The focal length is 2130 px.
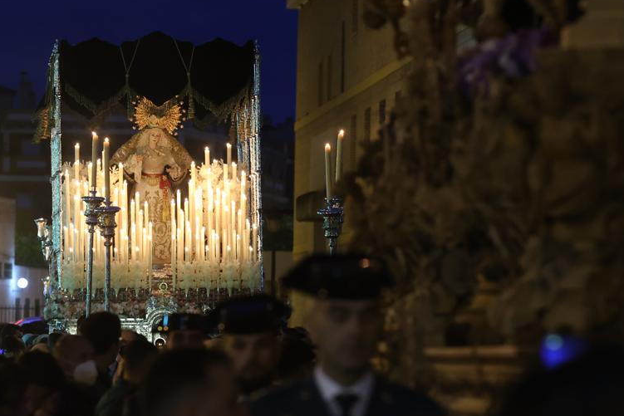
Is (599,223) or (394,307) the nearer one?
(599,223)

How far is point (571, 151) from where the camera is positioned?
793cm

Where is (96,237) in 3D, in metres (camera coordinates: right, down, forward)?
(-3.10, 0.43, 30.76)

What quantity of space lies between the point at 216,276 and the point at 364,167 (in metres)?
20.2

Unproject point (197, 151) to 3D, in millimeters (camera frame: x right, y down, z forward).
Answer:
(-3916, -1931, 72892)

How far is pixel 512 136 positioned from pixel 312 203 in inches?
1478

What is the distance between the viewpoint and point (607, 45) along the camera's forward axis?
27.0 ft

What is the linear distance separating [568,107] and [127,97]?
86.9 ft

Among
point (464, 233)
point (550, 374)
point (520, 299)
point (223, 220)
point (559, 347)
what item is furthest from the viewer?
point (223, 220)

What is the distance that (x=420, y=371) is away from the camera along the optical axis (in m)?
9.19

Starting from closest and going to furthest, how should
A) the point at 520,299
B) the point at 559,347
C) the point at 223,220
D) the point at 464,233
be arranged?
the point at 559,347 < the point at 520,299 < the point at 464,233 < the point at 223,220

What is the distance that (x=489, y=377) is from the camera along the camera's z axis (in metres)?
8.00

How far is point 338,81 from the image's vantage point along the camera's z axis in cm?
4892

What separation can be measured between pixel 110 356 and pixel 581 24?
5.98m

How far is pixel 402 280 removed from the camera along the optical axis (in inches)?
411

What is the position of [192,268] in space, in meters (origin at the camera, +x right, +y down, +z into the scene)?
(-1.74, 0.88, 31.12)

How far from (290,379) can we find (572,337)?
566 cm

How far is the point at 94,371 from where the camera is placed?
41.8ft

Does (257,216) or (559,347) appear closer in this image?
(559,347)

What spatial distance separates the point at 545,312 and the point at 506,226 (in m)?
0.78

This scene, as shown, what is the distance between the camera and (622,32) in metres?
8.23

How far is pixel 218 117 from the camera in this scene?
115 feet

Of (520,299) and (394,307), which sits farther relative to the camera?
(394,307)
